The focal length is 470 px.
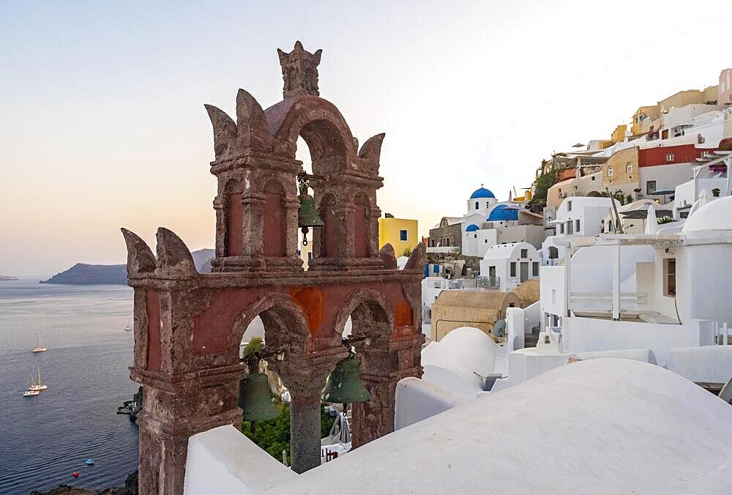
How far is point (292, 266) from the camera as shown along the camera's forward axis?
5.28 metres

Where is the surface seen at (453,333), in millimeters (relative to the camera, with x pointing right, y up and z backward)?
(4102, -4033, -21906)

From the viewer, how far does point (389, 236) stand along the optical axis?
172ft

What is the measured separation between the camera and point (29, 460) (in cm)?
2520

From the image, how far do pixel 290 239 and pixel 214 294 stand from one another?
1105 mm

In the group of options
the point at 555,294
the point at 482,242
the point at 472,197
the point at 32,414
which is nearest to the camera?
the point at 555,294

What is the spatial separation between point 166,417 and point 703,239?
16.4 m

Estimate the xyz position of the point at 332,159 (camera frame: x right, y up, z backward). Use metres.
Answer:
(-0.43, 1.15, -6.07)

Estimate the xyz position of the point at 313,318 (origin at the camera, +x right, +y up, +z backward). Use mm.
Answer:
(-602, -813, -5375)

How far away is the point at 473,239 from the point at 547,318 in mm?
24210

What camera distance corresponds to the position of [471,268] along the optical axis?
1638 inches

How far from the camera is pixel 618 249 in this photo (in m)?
15.6

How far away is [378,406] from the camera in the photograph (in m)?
6.43

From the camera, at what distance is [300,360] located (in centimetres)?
528

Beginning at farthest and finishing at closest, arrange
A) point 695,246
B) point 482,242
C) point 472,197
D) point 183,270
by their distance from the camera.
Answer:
point 472,197 → point 482,242 → point 695,246 → point 183,270

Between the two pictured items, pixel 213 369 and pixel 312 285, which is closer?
pixel 213 369

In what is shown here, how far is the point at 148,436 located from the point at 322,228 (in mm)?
3088

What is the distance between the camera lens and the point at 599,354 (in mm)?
13664

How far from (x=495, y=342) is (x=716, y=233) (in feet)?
42.6

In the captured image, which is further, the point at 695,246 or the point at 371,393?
the point at 695,246

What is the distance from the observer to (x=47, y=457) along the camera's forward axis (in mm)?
25469

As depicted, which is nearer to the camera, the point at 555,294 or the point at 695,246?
the point at 695,246

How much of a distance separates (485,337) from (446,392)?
1648cm
